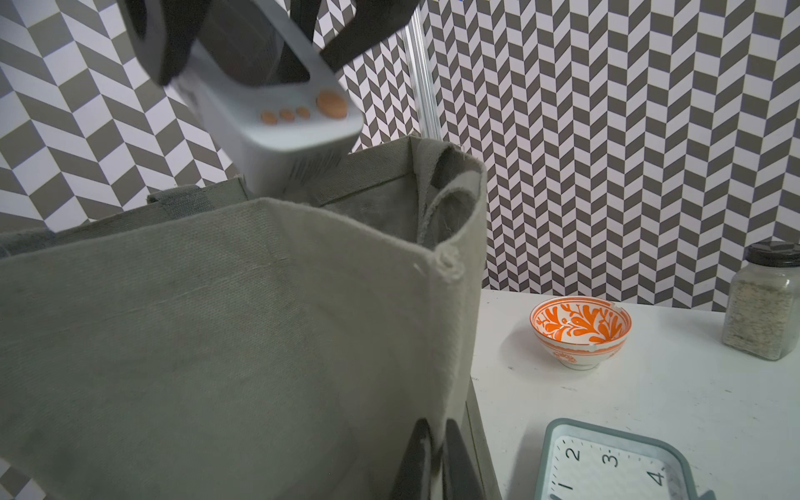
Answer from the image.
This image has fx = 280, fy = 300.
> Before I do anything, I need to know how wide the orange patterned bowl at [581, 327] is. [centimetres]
10.3 centimetres
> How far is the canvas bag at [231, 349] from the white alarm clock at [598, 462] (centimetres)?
28.3 centimetres
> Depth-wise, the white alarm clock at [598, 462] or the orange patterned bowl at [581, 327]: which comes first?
the white alarm clock
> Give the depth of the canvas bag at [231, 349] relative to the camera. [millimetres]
131 millimetres
